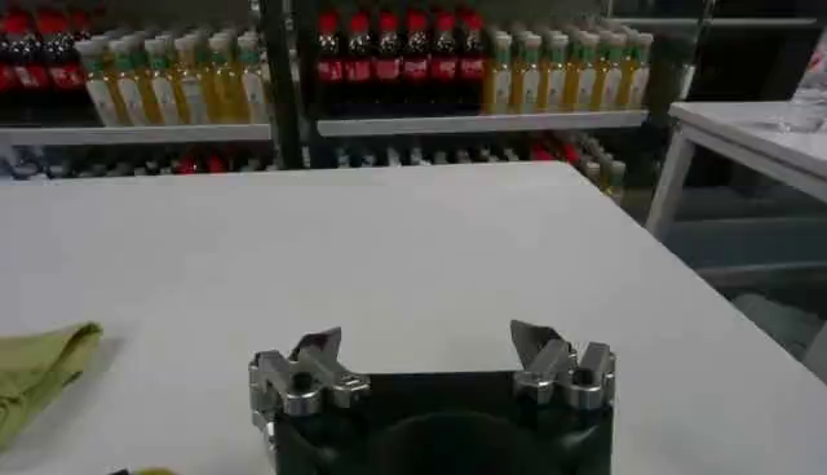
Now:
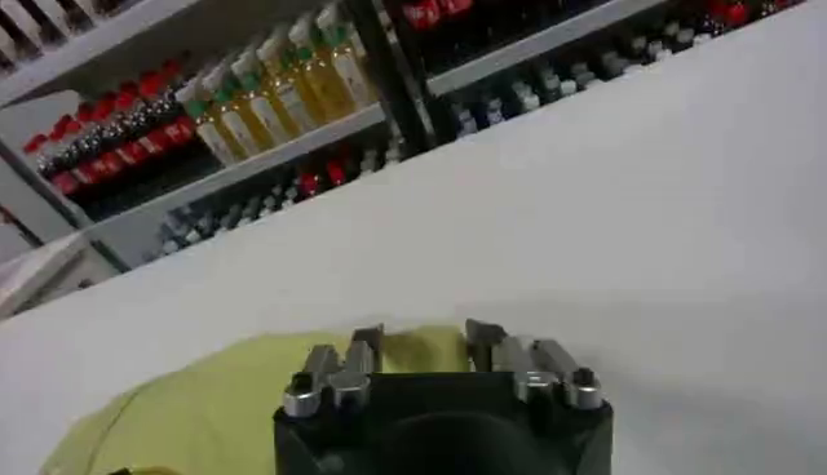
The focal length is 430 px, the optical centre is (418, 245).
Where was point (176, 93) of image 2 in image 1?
[76, 42]
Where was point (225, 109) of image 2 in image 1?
[124, 75]
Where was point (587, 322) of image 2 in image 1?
[317, 281]
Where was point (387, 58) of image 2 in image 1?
[286, 91]
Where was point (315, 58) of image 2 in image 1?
[227, 67]
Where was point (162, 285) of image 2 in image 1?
[15, 202]
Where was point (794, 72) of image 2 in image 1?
[494, 195]
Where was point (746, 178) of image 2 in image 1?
[435, 237]
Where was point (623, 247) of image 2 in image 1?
[358, 253]
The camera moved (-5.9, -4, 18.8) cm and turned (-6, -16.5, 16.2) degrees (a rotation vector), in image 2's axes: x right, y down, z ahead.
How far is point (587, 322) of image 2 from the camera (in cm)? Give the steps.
Match in image 1: (317, 281)
Lens distortion: small
Corrected for the turn = (317, 281) rotated by (6, 16.5, -16.2) degrees = (449, 245)
Shift in x = 449 − 587 = -138 px
Pixels from centre = 449 − 418 = 31 px
Depth = (focal length × move right − pixels from centre × move ahead) / shift = (430 × (-5.9) − 31 × 18.8) / (-138) = (-2537 − 582.8) / (-138) = -3119.8 / (-138) = 22.6 cm
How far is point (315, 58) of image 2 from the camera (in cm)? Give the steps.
Match in image 1: (227, 67)
Lens distortion: small
Corrected for the turn = (227, 67) rotated by (6, 16.5, -16.2) degrees = (311, 74)
Shift in y = 74 − 58 = 16 px
Pixels from centre = 74 − 245 = -171 px
Depth = (focal length × move down − pixels from centre × move ahead) / shift = (430 × (-4) − (-171) × 18.8) / 16 = (-1720 − (-3214.8)) / 16 = 1494.8 / 16 = 93.4 cm
